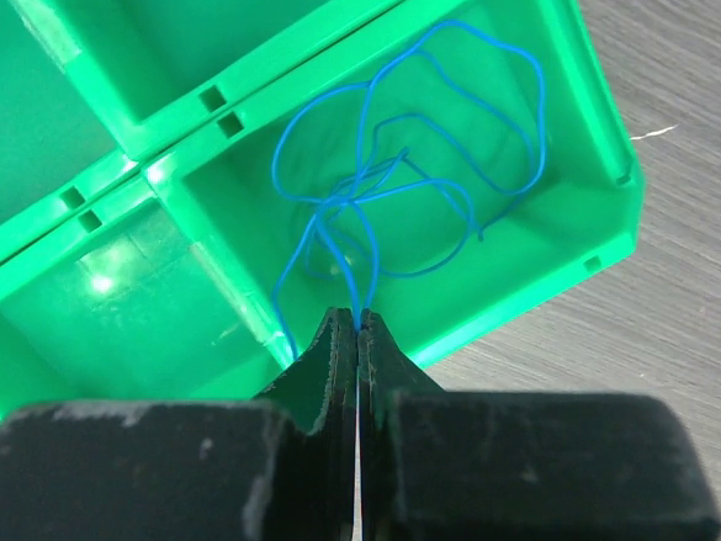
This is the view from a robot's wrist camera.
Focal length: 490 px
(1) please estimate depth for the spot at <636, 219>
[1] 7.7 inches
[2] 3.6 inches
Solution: [1] 7.7 inches
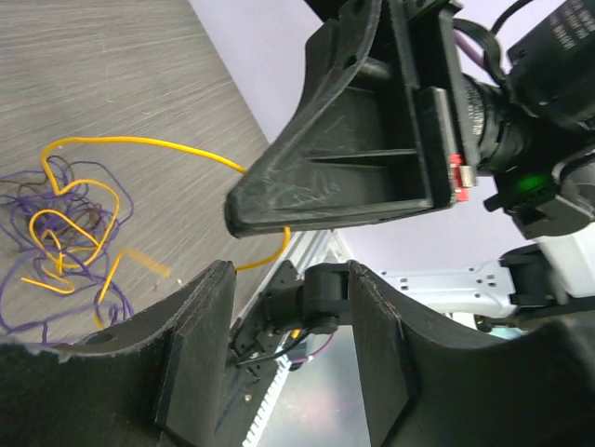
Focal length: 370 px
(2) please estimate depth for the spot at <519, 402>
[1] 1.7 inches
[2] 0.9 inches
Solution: [1] 1.7 inches
